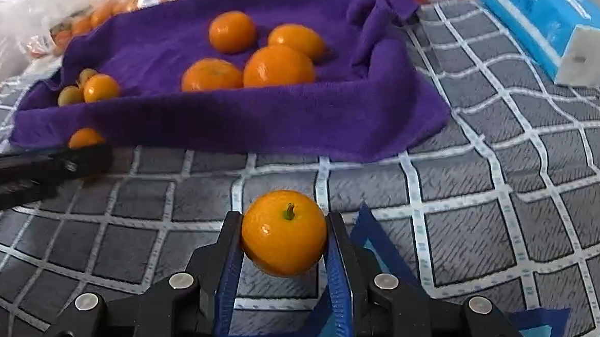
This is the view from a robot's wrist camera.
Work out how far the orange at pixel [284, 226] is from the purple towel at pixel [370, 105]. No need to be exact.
roughly 3 in
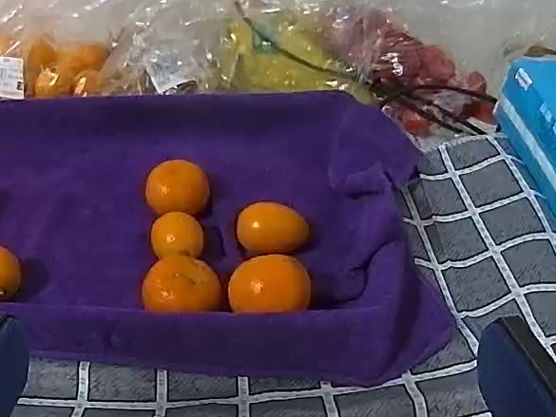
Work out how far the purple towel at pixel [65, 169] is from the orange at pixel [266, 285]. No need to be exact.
roughly 8 in
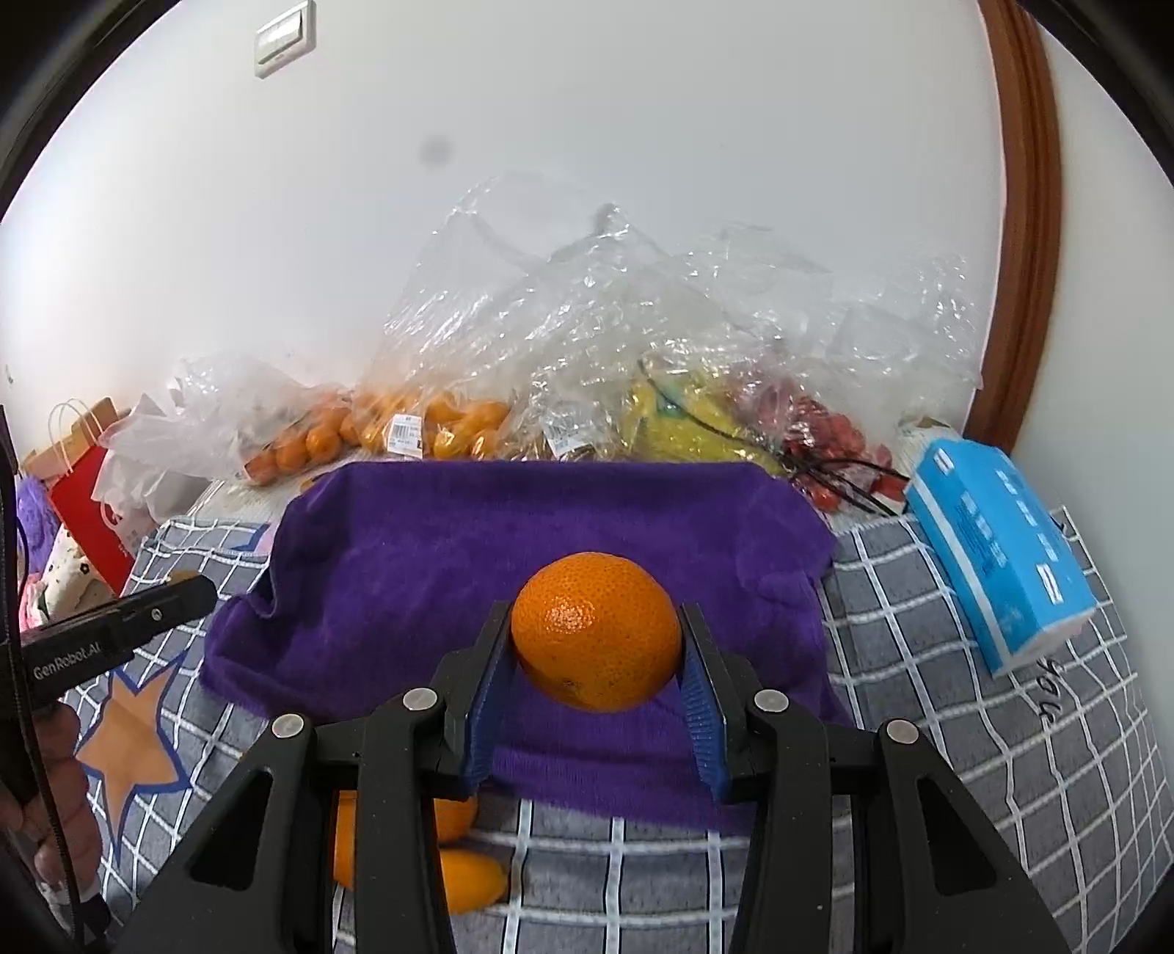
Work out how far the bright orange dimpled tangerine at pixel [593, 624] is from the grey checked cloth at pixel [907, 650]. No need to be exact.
roughly 8 in
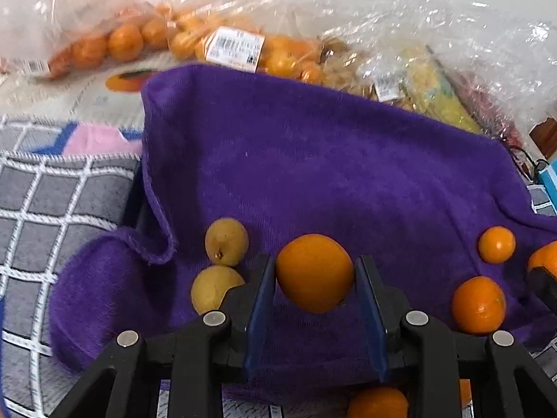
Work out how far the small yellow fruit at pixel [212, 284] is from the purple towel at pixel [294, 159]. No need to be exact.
roughly 5 in
